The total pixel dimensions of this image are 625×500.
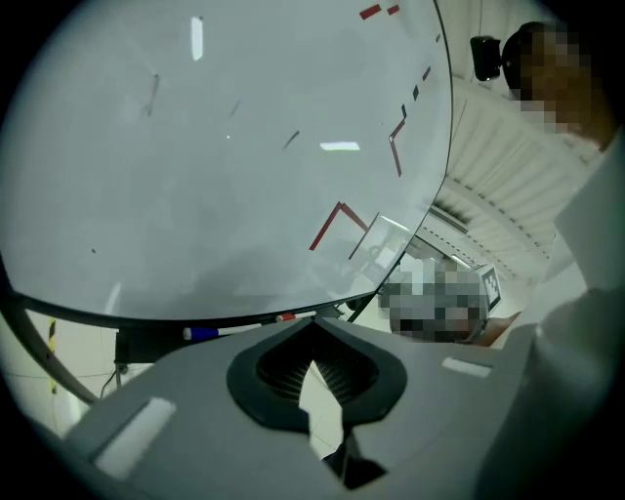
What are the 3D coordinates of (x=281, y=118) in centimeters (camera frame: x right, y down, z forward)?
(-2.6, -10.6, 9.7)

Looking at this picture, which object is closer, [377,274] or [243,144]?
[243,144]

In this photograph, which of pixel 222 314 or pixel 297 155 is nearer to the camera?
pixel 297 155

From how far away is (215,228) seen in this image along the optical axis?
11.4 centimetres

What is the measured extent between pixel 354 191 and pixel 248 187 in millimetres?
154

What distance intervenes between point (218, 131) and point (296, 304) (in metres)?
0.29

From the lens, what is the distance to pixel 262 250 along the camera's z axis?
161mm

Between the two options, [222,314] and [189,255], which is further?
[222,314]

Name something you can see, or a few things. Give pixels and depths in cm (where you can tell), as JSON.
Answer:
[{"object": "blue cap", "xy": [210, 332], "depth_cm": 14.6}, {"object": "red-capped marker", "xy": [285, 316]}]

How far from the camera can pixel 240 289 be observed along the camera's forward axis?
0.553 ft

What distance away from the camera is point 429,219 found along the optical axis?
344.3 cm

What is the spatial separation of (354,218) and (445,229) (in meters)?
4.70

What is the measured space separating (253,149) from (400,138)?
26.8 cm

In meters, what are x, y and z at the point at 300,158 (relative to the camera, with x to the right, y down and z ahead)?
(-0.013, -0.086, 0.130)

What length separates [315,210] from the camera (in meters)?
0.18

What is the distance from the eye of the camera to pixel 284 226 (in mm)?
164

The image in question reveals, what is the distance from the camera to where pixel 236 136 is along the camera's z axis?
0.09m

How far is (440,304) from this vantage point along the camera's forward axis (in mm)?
135
